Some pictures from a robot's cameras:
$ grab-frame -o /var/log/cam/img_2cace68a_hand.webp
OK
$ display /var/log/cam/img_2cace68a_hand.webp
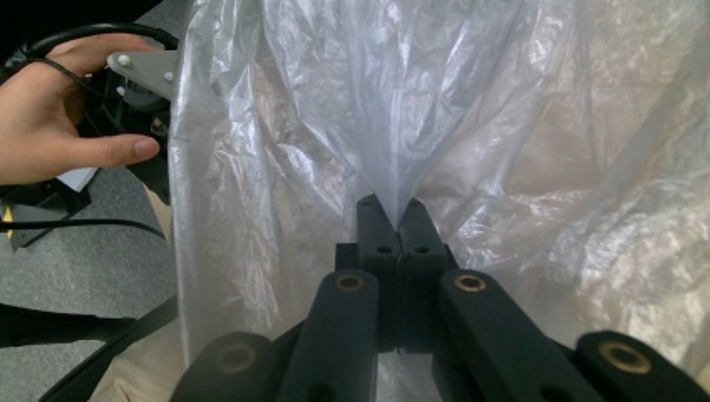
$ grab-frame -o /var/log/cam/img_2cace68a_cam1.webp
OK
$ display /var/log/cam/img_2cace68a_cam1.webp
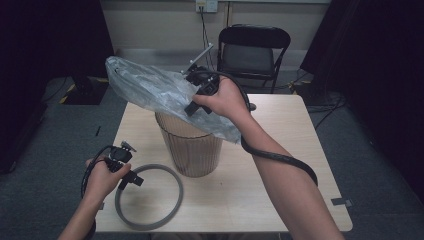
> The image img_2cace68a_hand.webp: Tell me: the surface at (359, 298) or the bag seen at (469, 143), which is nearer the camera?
The surface at (359, 298)
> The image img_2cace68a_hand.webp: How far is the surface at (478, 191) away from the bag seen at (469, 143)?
2.2 centimetres
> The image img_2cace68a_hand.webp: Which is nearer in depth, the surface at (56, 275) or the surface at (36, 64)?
The surface at (36, 64)
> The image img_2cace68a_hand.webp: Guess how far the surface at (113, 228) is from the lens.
126.4 centimetres
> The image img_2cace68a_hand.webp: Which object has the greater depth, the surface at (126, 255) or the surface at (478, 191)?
The surface at (126, 255)
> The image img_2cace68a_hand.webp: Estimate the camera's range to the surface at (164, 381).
42.2 centimetres
